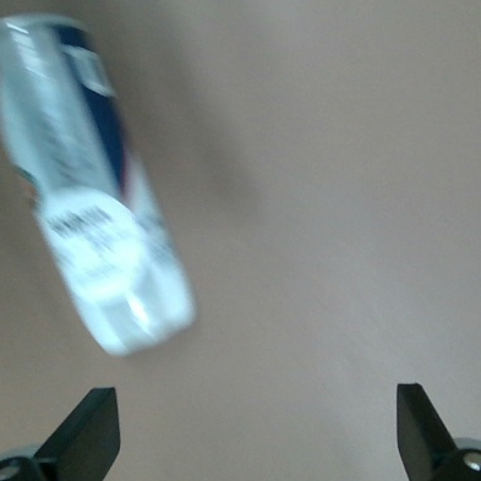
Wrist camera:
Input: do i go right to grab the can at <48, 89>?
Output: nope
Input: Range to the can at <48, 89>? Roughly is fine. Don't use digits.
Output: twenty-seven centimetres
